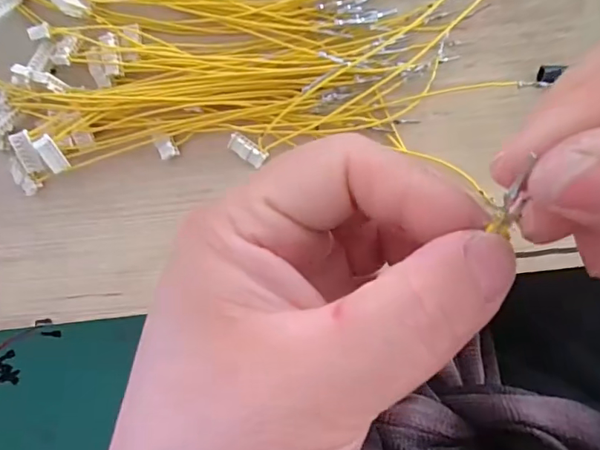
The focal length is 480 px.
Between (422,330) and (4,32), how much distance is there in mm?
259

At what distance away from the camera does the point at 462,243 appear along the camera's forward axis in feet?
0.327

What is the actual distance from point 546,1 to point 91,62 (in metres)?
0.225

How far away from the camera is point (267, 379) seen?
0.295 feet

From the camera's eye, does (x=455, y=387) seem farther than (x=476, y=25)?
Yes

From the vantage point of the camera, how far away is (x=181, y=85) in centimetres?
23.1

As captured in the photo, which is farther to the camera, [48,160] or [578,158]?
[48,160]

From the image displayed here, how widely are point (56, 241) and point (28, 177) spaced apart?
0.118 feet

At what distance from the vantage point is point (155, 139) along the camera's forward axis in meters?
0.240

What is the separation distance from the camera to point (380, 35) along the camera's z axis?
23.4 centimetres

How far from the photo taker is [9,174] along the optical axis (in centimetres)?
24.6

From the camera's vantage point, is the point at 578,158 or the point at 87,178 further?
the point at 87,178

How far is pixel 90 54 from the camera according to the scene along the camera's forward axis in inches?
9.33

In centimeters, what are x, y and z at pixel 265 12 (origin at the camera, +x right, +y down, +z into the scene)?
(-1.7, -10.3, 23.4)

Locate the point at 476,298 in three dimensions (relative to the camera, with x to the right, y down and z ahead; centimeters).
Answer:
(3.5, 1.4, 9.6)

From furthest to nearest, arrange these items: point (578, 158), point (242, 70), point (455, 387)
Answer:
point (455, 387) → point (242, 70) → point (578, 158)

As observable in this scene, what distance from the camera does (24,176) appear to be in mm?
242

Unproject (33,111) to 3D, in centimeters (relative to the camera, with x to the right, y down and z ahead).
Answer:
(-13.5, -5.8, 24.3)

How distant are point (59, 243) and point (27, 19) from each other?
0.381ft

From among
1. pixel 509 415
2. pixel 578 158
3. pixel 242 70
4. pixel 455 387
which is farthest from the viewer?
pixel 455 387

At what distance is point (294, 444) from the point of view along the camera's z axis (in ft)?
0.289

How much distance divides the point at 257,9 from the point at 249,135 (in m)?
0.061
